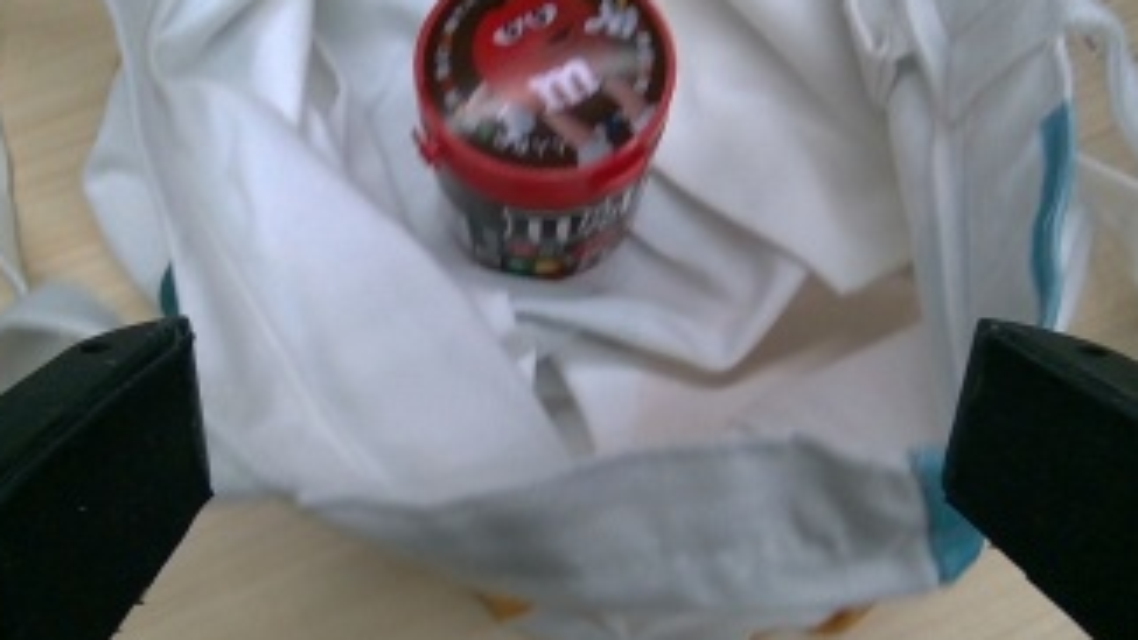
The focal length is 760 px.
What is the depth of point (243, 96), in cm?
21.5
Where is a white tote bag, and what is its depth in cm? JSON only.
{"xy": [442, 368], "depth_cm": 18.1}
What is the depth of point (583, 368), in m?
0.215
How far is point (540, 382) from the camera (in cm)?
21.4
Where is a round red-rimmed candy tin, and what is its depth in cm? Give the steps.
Location: (544, 61)
Opposite edges: (419, 87), (655, 139)
Size in pixels = sqrt((655 - 419)**2 + (139 - 87)**2) = 242 px
True size ~ 5.8 cm
Distance = focal length * true size / size in pixels = 760 * 5.8 / 242 = 18.2 cm
